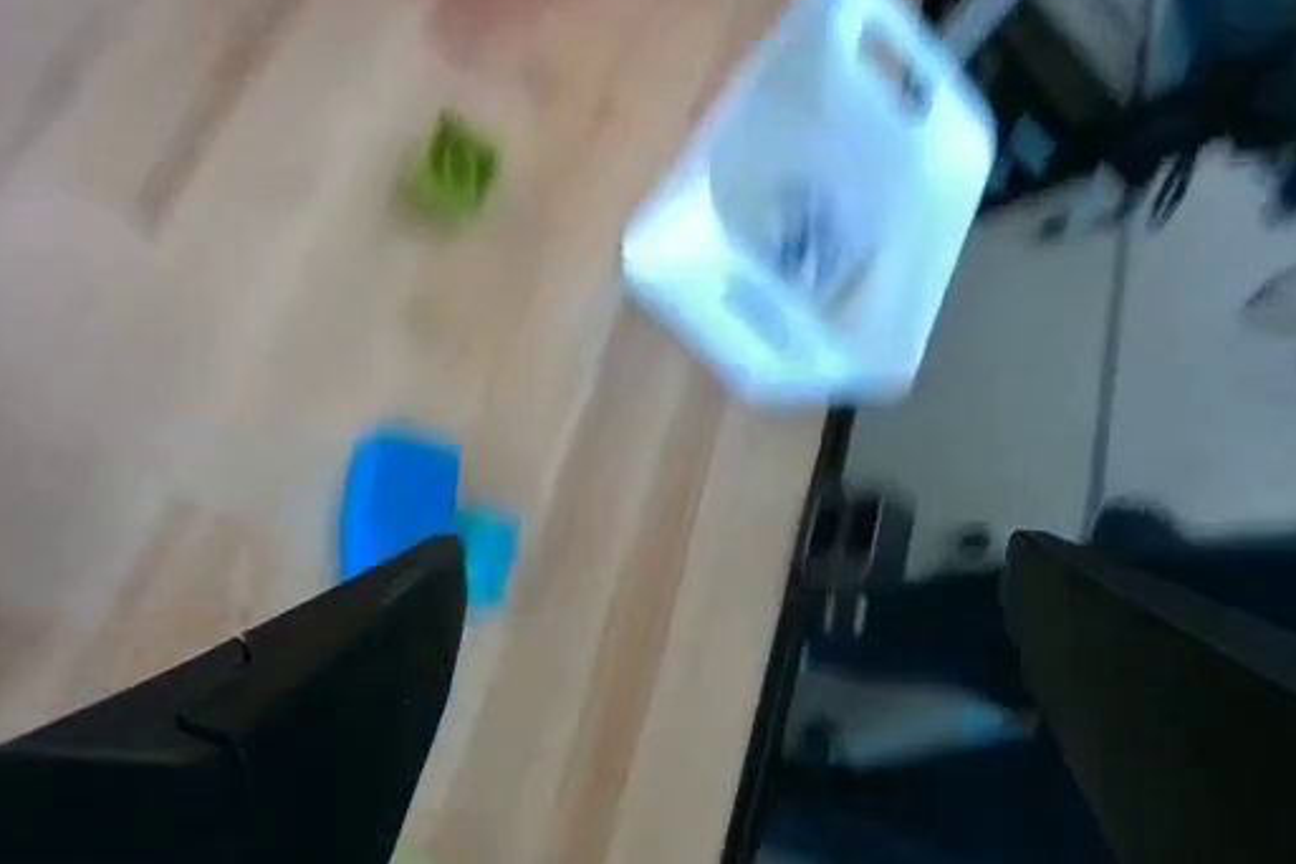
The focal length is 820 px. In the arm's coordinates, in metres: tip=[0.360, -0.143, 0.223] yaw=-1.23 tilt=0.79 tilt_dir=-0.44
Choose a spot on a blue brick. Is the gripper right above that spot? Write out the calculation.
Blue brick: at (410, 506)
Where the gripper would land: (323, 572)
Error right in the picture: about 0.021 m
Error up in the picture: about 0.022 m
Picture right, in the arm's axes = (cos(yaw), sin(yaw)) = (cos(-1.23), sin(-1.23)) = (0.334, -0.942)
Picture up, in the arm's axes = (-sin(yaw), cos(yaw)) = (0.942, 0.334)
Move = error right * picture right + error up * picture up = 0.021 * (0.334, -0.942) + 0.022 * (0.942, 0.334) = (0.028, -0.012) m
Goal = tip + move = (0.360, -0.143) + (0.028, -0.012) = (0.388, -0.155) m
Distance to move = sqrt(0.028^2 + (-0.012)^2) = 0.030 m
Lined up (within 0.02 m)? 0.030 >= 0.02, so no
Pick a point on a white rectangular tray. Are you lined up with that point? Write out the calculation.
White rectangular tray: at (824, 188)
Where the gripper would land: (323, 572)
Error right in the picture: about 0.247 m
Error up in the picture: about 0.211 m
Picture right, in the arm's axes = (cos(yaw), sin(yaw)) = (cos(-1.23), sin(-1.23)) = (0.334, -0.942)
Picture up, in the arm's axes = (-sin(yaw), cos(yaw)) = (0.942, 0.334)
Move = error right * picture right + error up * picture up = 0.247 * (0.334, -0.942) + 0.211 * (0.942, 0.334) = (0.281, -0.162) m
Goal = tip + move = (0.360, -0.143) + (0.281, -0.162) = (0.641, -0.305) m
Distance to move = sqrt(0.281^2 + (-0.162)^2) = 0.324 m
Lined up (within 0.02 m)? 0.324 >= 0.02, so no
